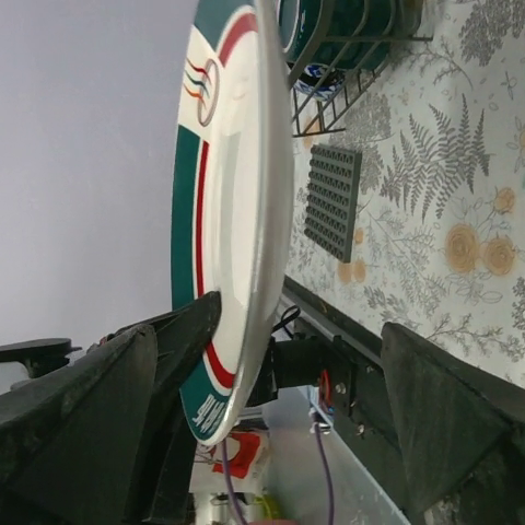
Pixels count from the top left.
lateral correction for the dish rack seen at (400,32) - Right by 11.4 cm
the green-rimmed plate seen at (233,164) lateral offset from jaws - Left by 1.8 cm
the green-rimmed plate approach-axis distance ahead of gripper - 10.8 cm
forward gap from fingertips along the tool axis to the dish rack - 34.1 cm
